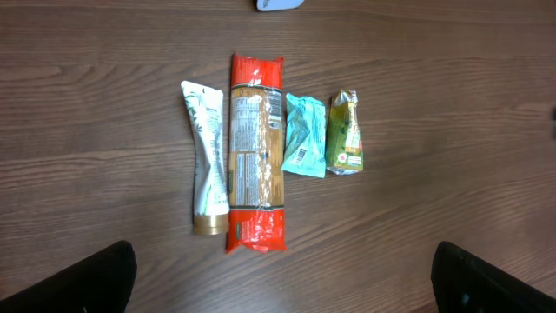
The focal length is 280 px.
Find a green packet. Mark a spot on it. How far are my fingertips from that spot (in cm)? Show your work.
Where the fingertips would meet: pixel (275, 257), depth ≈ 9.5 cm
Green packet: pixel (344, 147), depth ≈ 44.9 cm
Forward = object depth - fingertip depth = 44.9 - 9.5 = 35.4 cm
Right of the fingertips ≈ 10.5 cm
Down from the fingertips ≈ -4.9 cm
Total distance = sqrt(forward^2 + right^2 + down^2) = sqrt(35.4^2 + 10.5^2 + (-4.9)^2) = 37.2 cm
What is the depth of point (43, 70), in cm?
37.8
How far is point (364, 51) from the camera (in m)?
0.541
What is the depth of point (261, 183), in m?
0.408
